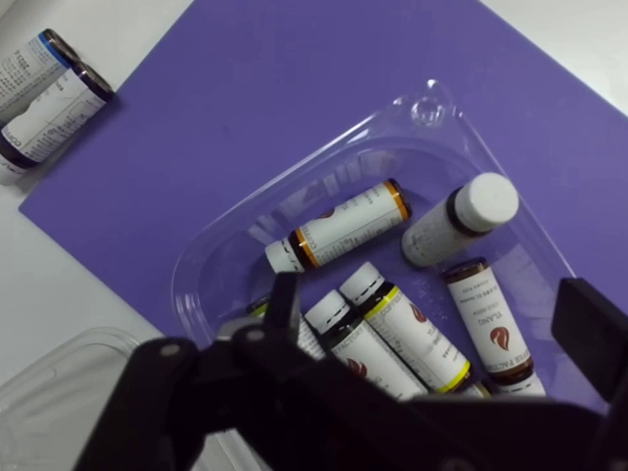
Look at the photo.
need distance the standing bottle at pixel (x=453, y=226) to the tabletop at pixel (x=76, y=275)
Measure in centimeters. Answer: Roughly 21.3 cm
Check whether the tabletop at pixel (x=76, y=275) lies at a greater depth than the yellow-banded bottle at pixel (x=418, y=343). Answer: Yep
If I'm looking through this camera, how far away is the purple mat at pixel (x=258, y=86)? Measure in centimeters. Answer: Roughly 27.7 cm
